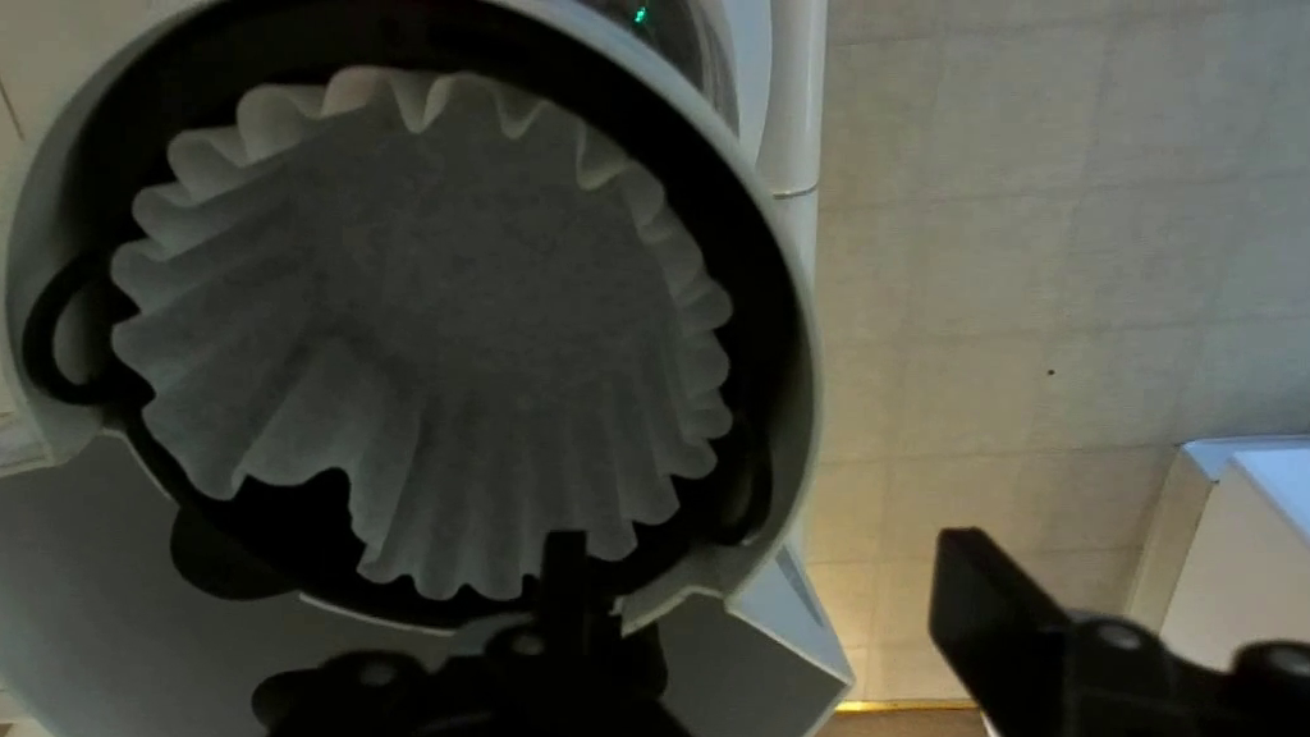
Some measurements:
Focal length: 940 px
(1) Test: the white paper filter width greater than 8 cm? (yes/no)
Solution: Yes
(2) If I'm looking through this camera, how far away is the white paper filter? Reply in plain English.
Solution: The white paper filter lies at roughly 23.5 cm from the camera.
